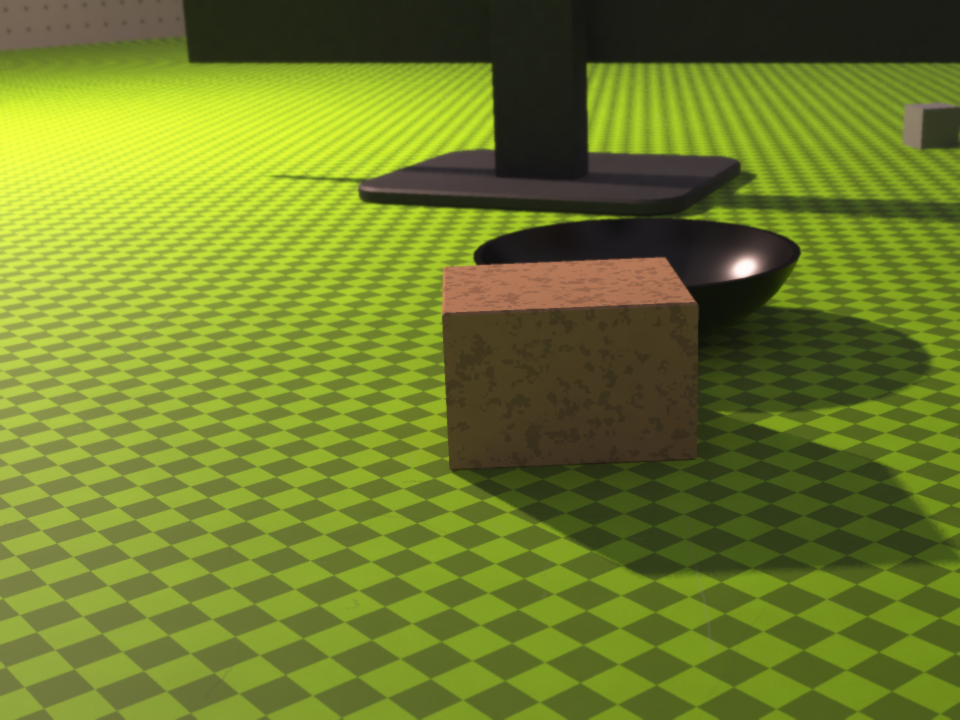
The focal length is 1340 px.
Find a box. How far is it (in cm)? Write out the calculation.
Location: (569, 364)
Opposite edges: (444, 368), (697, 358)
Apparent size = sqrt((697 - 444)^2 + (368 - 358)^2) = 253 px
Physical size: about 7.6 cm
Distance = focal length * physical size / apparent size = 1340 * 7.6 / 253 = 40.3 cm
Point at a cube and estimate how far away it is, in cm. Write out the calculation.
Location: (931, 125)
Opposite edges: (931, 103), (931, 148)
Apparent size = 148 - 103 = 45 px
Physical size: about 3.2 cm
Distance = focal length * physical size / apparent size = 1340 * 3.2 / 45 = 95.3 cm
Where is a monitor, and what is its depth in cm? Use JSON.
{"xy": [554, 78], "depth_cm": 83.1}
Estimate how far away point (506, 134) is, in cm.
85.6
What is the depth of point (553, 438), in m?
0.410
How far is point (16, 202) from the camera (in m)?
0.907
